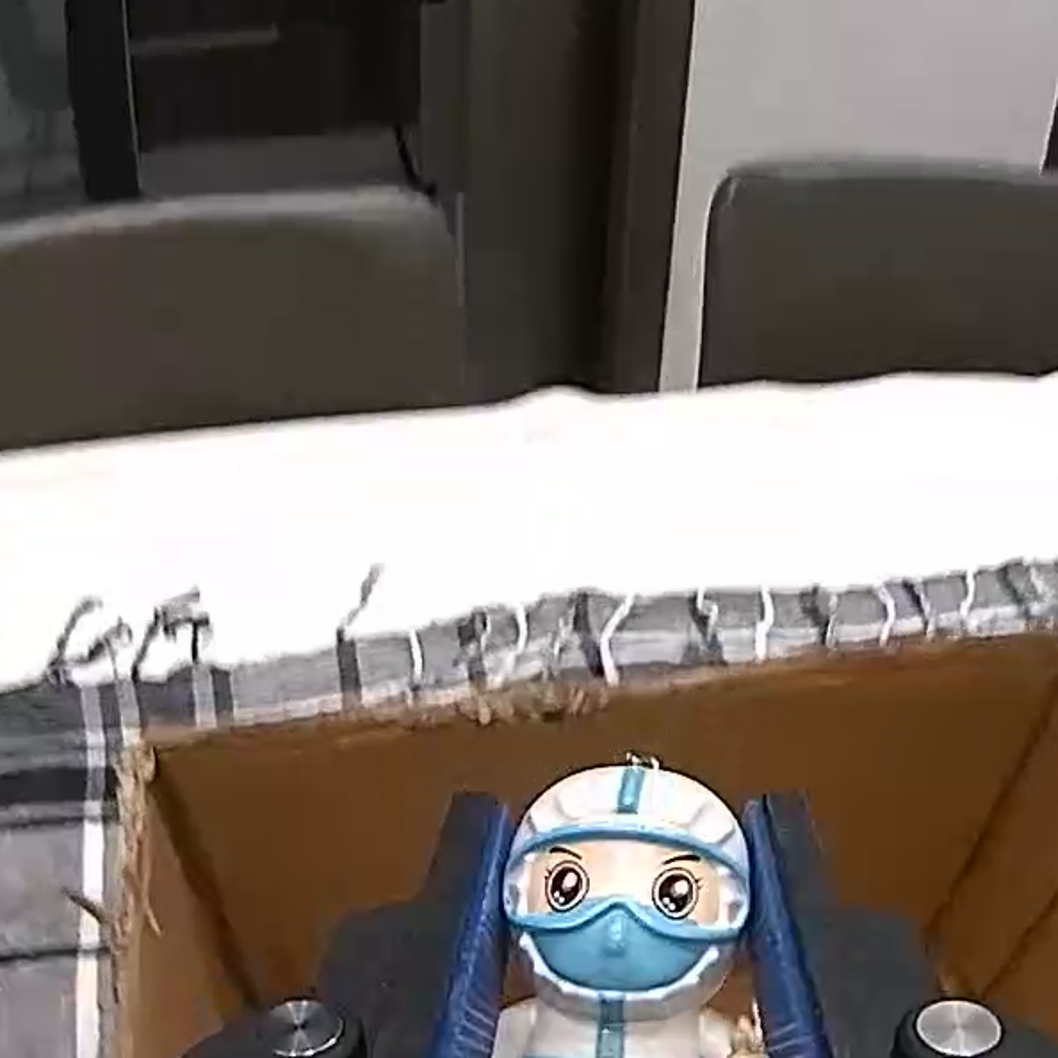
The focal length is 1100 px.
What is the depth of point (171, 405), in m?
0.57
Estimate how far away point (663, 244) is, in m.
1.47
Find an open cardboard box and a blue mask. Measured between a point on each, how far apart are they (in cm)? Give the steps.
Open cardboard box: pixel (284, 854), depth ≈ 24.0 cm
Blue mask: pixel (615, 950), depth ≈ 9.8 cm
Gap in the image plane ≈ 8.5 cm
Depth gap = 24.0 − 9.8 = 14.2 cm
Total distance = √(gap in the image plane² + depth gap²) = √(8.5² + 14.2²) = 16.5 cm
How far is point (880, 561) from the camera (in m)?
0.52
